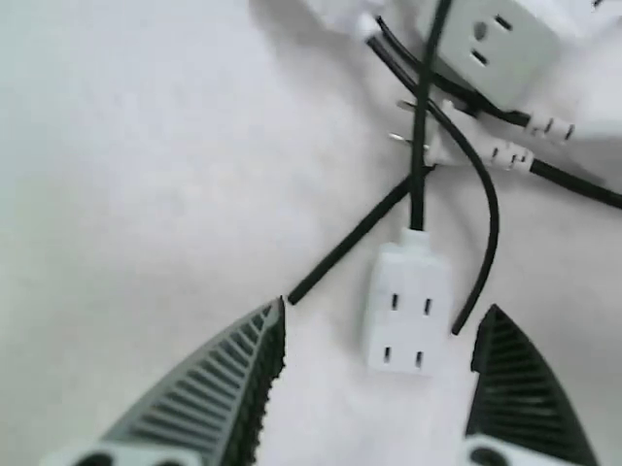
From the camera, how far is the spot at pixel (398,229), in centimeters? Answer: 17 centimeters
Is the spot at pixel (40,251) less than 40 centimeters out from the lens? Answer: yes
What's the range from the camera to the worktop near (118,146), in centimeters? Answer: 17 centimeters
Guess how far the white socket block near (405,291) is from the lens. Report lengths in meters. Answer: 0.16 meters
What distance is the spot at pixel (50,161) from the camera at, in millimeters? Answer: 174 millimeters
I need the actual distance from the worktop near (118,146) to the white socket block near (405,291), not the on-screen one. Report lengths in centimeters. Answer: 12 centimeters
